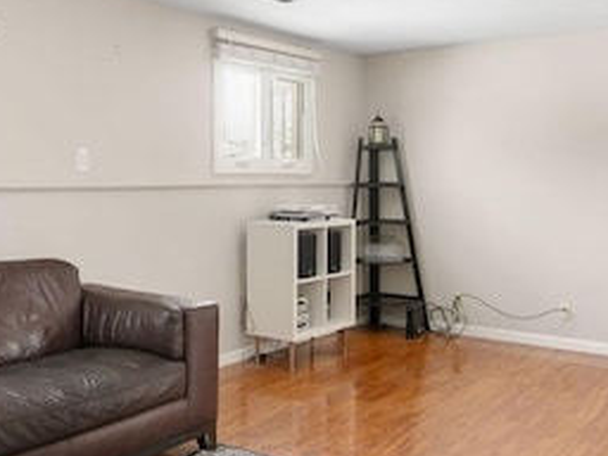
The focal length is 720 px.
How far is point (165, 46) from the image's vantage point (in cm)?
415

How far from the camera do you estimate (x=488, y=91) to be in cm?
552

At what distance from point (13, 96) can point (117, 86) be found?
68 centimetres

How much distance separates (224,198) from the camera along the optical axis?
4638 millimetres

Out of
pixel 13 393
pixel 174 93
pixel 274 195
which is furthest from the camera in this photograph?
pixel 274 195

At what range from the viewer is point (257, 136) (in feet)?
16.4

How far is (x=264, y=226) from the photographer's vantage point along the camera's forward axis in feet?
15.3

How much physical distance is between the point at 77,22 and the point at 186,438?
2154 millimetres

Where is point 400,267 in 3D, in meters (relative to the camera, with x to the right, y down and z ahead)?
(0.74, 0.30, 5.98)

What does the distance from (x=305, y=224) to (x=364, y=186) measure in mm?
1410

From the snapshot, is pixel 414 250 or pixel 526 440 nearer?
pixel 526 440

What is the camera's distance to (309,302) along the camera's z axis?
490 centimetres

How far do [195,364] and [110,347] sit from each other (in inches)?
15.6

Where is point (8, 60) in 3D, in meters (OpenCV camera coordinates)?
(-1.43, -0.81, 3.29)

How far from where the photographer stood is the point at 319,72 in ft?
17.9

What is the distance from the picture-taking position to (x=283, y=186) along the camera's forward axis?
17.0 feet

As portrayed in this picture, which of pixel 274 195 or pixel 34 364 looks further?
pixel 274 195

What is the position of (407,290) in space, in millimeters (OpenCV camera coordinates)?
(793, 492, 5970)

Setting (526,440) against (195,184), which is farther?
(195,184)

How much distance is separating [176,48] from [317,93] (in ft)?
4.93

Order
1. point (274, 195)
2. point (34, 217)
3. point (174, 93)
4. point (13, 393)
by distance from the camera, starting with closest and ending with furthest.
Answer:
point (13, 393) < point (34, 217) < point (174, 93) < point (274, 195)

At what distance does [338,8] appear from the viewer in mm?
4303

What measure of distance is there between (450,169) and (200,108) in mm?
2220
